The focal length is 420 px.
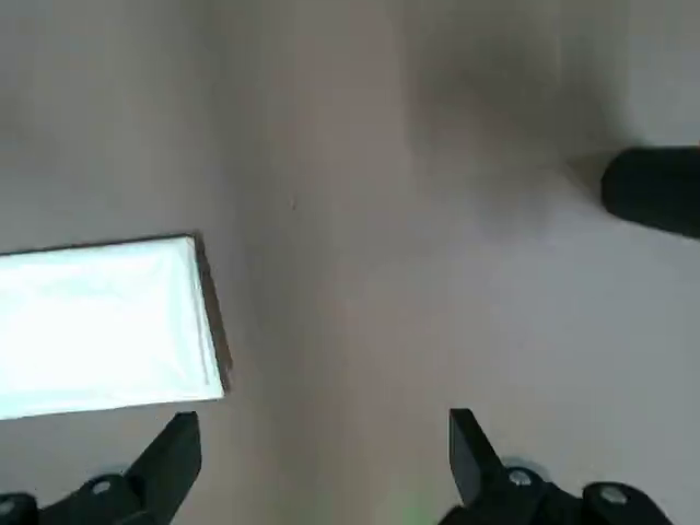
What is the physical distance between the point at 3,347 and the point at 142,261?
0.832ft

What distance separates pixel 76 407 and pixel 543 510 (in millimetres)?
721

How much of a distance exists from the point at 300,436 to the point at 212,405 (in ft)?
0.460

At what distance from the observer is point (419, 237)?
1.843 feet

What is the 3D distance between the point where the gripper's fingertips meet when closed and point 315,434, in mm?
530

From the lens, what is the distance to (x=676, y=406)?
623mm

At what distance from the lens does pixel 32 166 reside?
540mm

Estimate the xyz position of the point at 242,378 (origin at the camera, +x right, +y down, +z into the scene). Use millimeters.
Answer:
(-160, 168, 620)

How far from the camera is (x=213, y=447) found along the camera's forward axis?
25.64 inches

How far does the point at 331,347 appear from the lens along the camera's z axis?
0.605 metres

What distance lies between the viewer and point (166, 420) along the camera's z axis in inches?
25.21

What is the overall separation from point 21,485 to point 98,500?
2.628 ft

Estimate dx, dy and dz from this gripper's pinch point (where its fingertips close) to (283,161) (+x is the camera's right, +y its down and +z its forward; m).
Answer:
(-0.077, -0.186, 0.382)

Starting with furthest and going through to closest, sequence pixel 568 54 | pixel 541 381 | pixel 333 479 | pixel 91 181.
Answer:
pixel 333 479, pixel 541 381, pixel 91 181, pixel 568 54

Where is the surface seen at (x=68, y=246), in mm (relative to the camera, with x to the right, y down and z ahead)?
(-384, -24, 570)

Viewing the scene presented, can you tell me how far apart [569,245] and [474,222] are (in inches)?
5.25

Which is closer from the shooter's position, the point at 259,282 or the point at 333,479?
the point at 259,282

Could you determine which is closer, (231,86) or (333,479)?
(231,86)

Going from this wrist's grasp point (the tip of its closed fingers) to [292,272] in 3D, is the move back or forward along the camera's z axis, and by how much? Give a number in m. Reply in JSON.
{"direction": "forward", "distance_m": 0.421}

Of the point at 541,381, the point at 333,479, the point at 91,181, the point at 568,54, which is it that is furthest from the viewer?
the point at 333,479

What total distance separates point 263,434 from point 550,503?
24.24 inches

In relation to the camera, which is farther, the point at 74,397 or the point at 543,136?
the point at 74,397

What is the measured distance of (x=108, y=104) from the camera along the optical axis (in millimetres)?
520

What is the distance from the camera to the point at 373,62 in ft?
1.659

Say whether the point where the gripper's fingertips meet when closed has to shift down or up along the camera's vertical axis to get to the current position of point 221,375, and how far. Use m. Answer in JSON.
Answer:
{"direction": "down", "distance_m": 0.108}

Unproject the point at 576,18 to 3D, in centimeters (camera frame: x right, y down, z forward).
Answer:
(26.4, -28.8, 49.1)

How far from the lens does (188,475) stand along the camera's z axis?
0.137 metres
